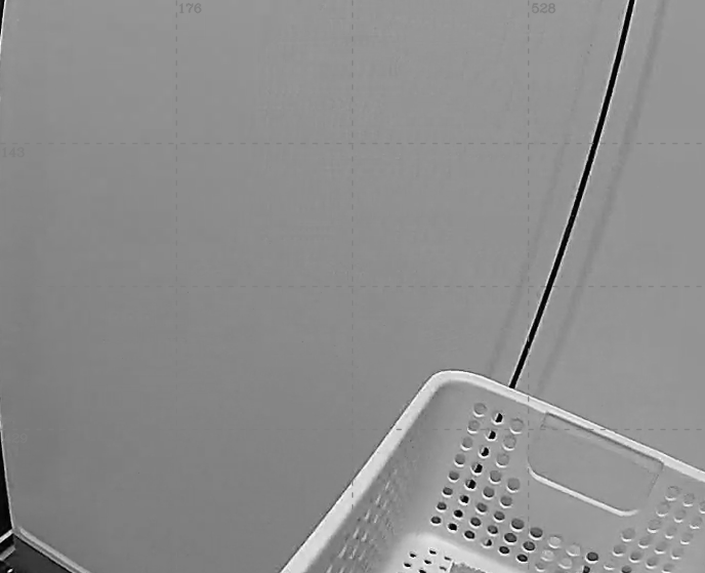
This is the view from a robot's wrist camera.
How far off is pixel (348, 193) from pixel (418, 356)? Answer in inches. ~4.2 in
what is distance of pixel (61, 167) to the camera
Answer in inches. It's 17.4 in away.
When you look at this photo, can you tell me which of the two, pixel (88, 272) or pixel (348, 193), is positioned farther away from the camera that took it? That would be pixel (88, 272).
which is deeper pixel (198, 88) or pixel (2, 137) My answer is pixel (2, 137).
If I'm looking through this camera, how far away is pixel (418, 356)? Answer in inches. Its depth is about 15.0 in.
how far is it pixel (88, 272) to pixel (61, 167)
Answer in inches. 3.4 in
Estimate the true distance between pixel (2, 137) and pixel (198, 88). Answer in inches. Somewhere around 7.9 in.
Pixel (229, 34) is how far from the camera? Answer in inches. Approximately 14.4 in.
